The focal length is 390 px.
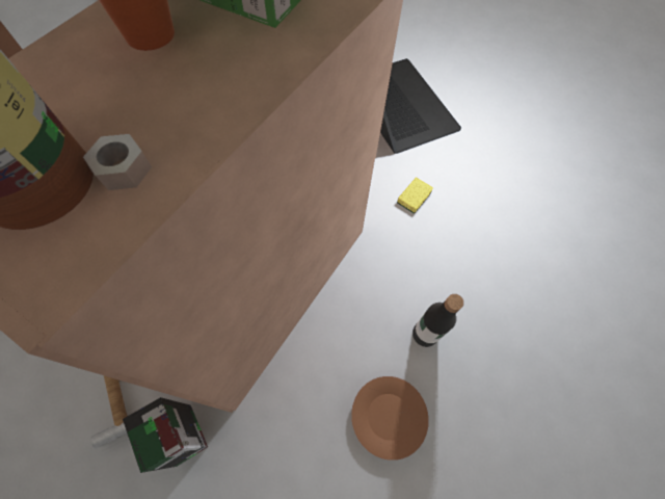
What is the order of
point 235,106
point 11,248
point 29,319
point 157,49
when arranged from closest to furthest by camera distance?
1. point 29,319
2. point 11,248
3. point 235,106
4. point 157,49

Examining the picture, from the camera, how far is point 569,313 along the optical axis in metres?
0.91

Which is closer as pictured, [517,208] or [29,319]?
[29,319]

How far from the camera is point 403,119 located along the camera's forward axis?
116.0 centimetres

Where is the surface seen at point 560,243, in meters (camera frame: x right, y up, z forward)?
(0.586, 0.015, 0.996)

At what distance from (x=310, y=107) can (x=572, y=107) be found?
1.15 meters

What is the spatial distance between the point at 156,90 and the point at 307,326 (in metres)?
0.63

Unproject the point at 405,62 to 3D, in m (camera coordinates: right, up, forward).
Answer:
(0.240, 0.611, 1.269)

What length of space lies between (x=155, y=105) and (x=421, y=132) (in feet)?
3.00

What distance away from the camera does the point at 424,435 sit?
0.78 meters

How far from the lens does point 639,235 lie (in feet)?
3.31

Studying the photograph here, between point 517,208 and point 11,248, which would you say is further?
point 517,208

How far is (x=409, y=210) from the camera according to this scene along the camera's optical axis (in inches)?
40.47

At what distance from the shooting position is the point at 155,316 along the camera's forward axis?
35.9cm

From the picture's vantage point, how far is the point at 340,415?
31.88 inches

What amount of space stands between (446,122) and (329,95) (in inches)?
32.54

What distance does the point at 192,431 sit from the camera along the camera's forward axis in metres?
0.73

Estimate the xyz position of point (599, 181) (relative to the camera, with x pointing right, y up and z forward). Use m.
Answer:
(0.746, 0.190, 1.085)

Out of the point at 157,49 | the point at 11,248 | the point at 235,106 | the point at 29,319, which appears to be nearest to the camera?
the point at 29,319

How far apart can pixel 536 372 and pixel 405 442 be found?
0.33 metres

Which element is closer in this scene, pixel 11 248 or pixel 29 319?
pixel 29 319

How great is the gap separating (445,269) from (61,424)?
2.965ft

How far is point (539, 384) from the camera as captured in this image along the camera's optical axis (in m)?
0.84
